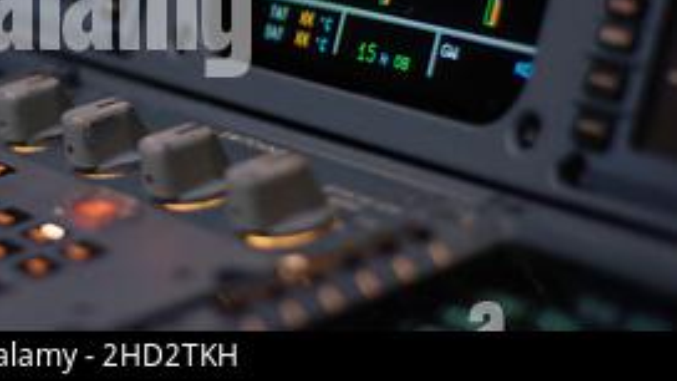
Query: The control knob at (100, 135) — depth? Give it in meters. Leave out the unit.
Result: 0.70
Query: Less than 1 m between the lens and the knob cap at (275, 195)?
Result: yes
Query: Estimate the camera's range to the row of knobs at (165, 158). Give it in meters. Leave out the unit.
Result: 0.67
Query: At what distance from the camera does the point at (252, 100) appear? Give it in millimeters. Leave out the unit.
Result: 744
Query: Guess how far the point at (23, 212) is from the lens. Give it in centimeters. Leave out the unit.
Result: 67
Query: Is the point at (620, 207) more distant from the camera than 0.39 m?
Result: yes
